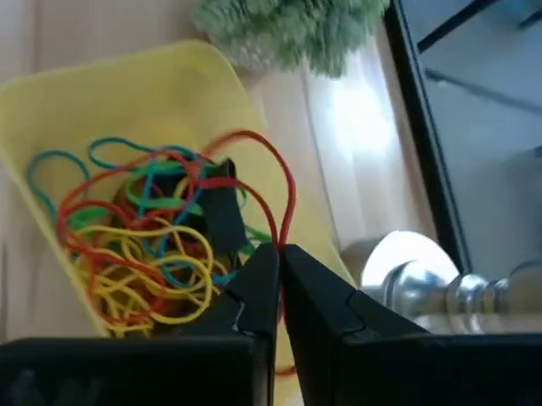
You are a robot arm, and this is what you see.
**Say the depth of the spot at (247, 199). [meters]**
0.244 m

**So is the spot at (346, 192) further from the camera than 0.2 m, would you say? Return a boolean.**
true

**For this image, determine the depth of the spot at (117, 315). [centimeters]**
17.2 cm

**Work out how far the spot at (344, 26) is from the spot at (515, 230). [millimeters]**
2361 mm

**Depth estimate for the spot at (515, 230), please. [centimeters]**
214.8 cm

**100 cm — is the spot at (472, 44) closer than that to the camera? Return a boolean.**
false

